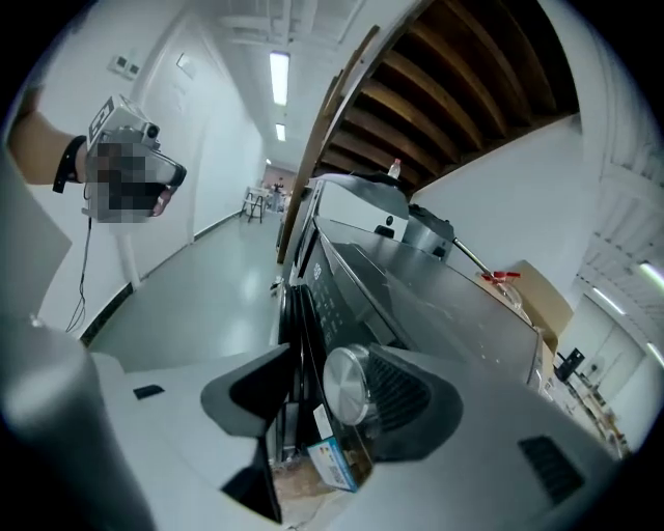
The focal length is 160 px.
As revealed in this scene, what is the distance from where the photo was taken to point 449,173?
4.172 ft

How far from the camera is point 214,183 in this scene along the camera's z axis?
175.5 centimetres

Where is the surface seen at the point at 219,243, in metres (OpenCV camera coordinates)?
(-1.543, -0.325, 1.857)

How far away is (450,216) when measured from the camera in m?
1.301

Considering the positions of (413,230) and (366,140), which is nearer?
(413,230)

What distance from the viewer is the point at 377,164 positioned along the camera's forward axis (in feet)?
4.690

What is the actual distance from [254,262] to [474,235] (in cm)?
226.5

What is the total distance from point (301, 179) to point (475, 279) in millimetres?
1678

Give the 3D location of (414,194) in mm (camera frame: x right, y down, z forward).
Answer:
(1015, -904, 1724)

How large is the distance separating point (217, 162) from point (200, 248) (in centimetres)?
121.7

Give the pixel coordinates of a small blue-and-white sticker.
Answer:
[333, 462]

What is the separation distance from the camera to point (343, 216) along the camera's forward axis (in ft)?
2.352

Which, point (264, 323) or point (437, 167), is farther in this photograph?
point (437, 167)

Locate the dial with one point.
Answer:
(348, 386)

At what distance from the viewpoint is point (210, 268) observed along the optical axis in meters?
1.341

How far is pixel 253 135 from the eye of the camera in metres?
2.412

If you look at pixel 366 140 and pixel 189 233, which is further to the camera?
pixel 189 233

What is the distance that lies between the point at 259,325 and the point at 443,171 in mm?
2197

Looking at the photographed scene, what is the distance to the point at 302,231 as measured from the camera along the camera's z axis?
0.936 metres
